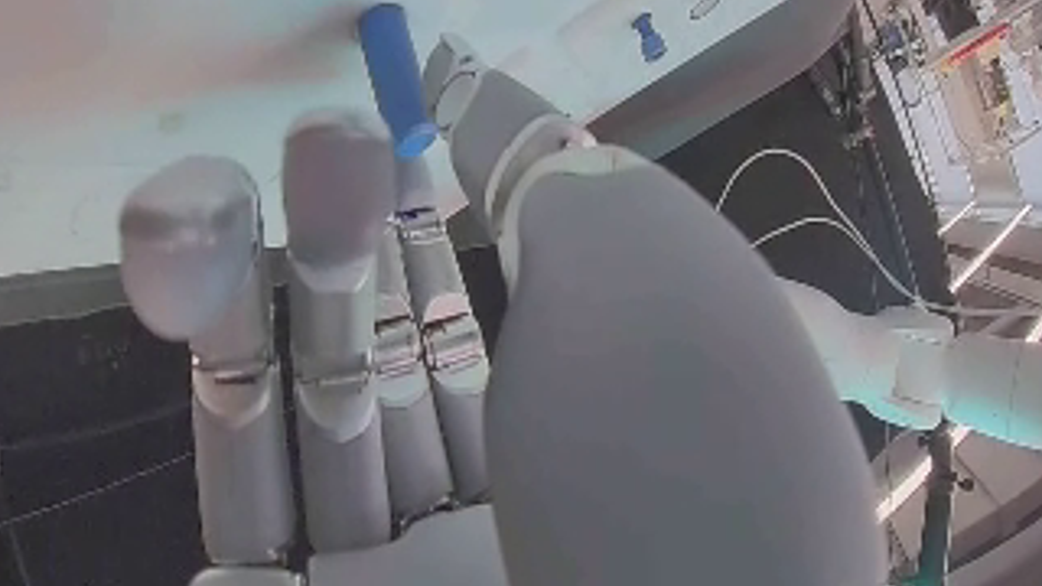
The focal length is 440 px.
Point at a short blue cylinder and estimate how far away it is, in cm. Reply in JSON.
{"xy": [385, 30], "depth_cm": 13.0}
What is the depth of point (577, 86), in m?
0.277
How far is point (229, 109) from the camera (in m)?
0.140
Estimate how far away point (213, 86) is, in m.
0.126
